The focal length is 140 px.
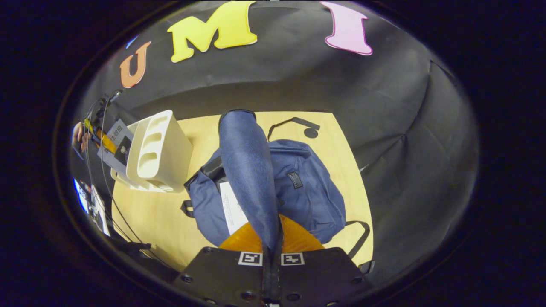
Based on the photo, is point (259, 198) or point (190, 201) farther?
point (190, 201)

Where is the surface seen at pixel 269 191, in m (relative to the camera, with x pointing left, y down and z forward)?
(-0.001, 0.024, 0.119)

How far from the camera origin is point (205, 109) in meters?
0.540

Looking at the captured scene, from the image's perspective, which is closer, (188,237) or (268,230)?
(268,230)

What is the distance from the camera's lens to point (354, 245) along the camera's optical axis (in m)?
0.288

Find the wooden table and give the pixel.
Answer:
(145, 221)

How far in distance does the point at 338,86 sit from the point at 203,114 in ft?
1.980

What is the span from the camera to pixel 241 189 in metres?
0.115

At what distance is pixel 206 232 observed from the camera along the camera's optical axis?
11.83 inches

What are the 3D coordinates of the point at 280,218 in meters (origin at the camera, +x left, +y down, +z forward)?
(-0.012, 0.058, 0.130)

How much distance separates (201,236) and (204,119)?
557 mm

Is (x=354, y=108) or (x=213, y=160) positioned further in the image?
(x=354, y=108)

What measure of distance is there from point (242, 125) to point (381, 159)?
3.137 ft

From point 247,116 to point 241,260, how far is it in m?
0.143

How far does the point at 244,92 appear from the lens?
18.25 inches

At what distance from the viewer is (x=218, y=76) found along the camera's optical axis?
15.15 inches

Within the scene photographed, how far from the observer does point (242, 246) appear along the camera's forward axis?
8.4 cm

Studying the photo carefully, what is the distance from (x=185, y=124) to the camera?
22.48 inches

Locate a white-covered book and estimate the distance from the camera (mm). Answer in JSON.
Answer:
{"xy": [232, 209], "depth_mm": 315}

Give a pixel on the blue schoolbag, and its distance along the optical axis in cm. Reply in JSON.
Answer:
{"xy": [307, 192], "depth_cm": 33.8}
